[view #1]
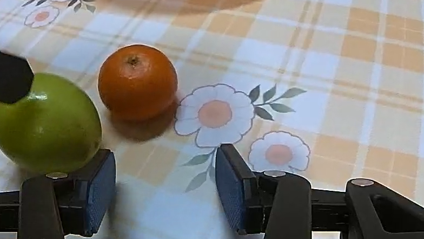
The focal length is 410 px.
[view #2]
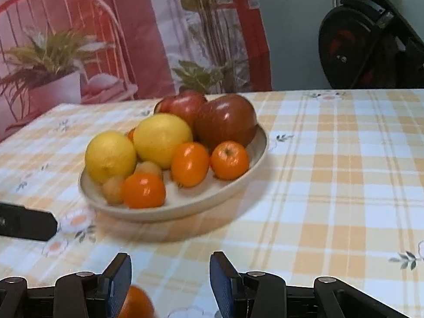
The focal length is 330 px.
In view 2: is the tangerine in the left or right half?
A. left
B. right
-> A
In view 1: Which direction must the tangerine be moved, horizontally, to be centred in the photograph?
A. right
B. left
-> A
